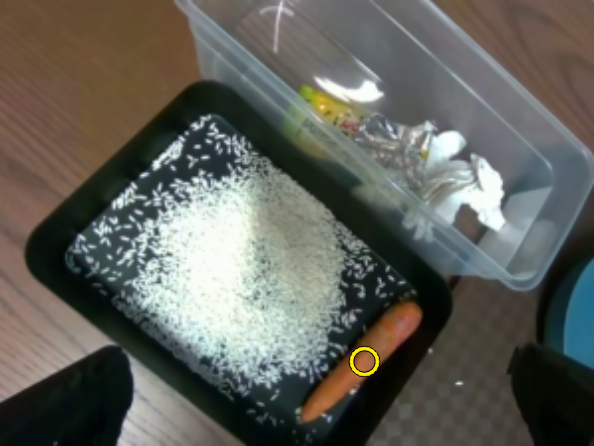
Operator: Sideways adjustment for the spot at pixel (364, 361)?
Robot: Something like 0.036 m to the right.
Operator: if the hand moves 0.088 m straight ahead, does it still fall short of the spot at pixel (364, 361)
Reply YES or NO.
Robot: YES
